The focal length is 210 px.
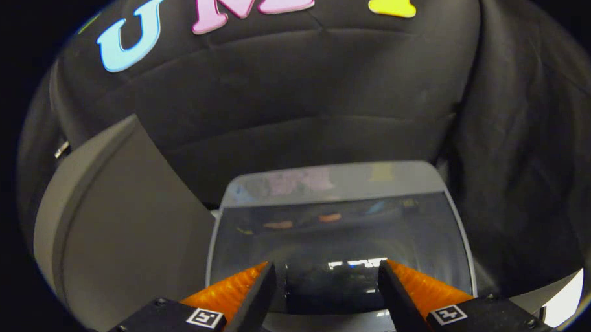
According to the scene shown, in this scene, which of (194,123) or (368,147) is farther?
(368,147)

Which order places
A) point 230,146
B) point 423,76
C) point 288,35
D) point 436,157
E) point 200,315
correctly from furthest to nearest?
point 436,157, point 230,146, point 423,76, point 288,35, point 200,315

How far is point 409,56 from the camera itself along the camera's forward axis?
0.526 m

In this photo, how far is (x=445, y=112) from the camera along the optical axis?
676mm

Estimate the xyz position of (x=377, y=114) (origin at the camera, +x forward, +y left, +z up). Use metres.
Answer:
(0.694, -0.282, 0.217)

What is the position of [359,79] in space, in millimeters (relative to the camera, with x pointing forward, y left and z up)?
(602, -189, 318)

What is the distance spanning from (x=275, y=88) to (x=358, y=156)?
45.4cm

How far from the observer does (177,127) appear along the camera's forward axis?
67.5 cm

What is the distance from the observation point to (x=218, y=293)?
0.316 feet

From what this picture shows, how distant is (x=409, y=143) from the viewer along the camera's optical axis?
0.789 metres

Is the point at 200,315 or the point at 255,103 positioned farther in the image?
the point at 255,103

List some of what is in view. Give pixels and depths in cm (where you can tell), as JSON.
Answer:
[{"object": "black cloth wall", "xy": [322, 104], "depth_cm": 66.7}, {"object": "top-loading washing machine", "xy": [340, 184]}, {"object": "large grey rounded panel", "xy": [121, 233]}]

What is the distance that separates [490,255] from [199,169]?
4.320 ft

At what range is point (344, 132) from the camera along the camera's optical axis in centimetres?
75.1

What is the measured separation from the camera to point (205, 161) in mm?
799

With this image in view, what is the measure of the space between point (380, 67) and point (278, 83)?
1.056ft

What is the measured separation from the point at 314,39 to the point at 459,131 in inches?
27.62

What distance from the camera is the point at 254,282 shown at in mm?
118
